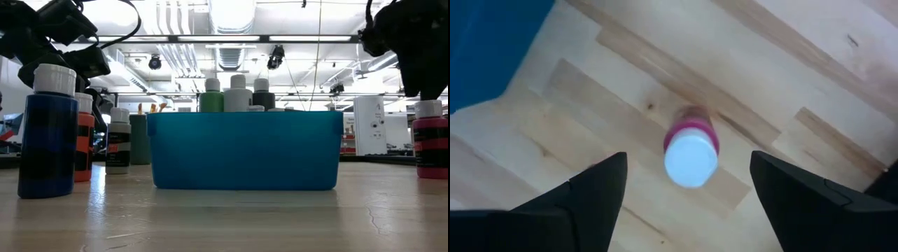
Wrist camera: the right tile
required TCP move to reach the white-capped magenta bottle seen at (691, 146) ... left 0.1 cm, up 0.6 cm and forward 0.5 cm
